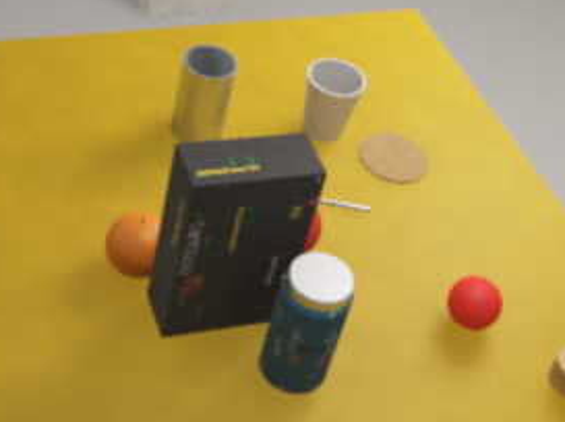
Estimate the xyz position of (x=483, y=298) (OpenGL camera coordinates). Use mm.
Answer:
(228, -100, -1396)

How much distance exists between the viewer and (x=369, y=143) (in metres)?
1.635

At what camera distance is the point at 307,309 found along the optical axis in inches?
48.15

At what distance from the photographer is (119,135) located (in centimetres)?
155.3

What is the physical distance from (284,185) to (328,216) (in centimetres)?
31.1

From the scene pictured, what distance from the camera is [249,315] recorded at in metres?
1.358

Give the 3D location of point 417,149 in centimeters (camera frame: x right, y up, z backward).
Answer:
(18.2, 8.3, -164.5)

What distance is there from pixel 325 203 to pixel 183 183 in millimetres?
365

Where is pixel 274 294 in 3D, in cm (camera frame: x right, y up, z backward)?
(-0.9, -9.2, -134.6)

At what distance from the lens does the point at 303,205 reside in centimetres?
125.3

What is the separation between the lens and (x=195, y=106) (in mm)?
1521

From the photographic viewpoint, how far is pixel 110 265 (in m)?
1.393

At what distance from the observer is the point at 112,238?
135.0cm

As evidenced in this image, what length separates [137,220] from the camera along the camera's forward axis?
53.32 inches
